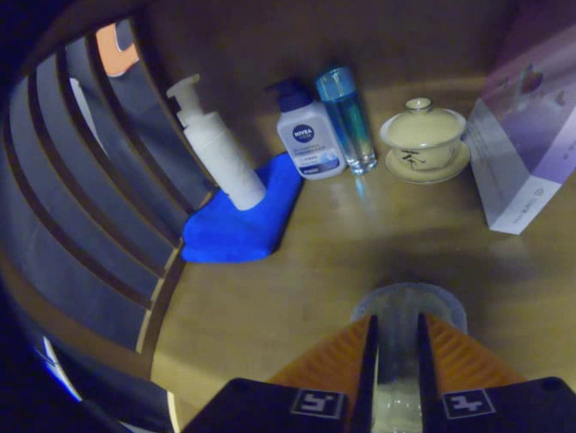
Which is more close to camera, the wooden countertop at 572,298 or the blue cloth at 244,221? The wooden countertop.
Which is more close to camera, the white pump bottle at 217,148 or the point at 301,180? The white pump bottle at 217,148.
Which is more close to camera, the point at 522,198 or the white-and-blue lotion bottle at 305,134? The point at 522,198.
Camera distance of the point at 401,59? Around 20.7 centimetres.
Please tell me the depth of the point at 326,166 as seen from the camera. Around 30.2 centimetres.
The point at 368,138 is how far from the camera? Around 26.8 centimetres.
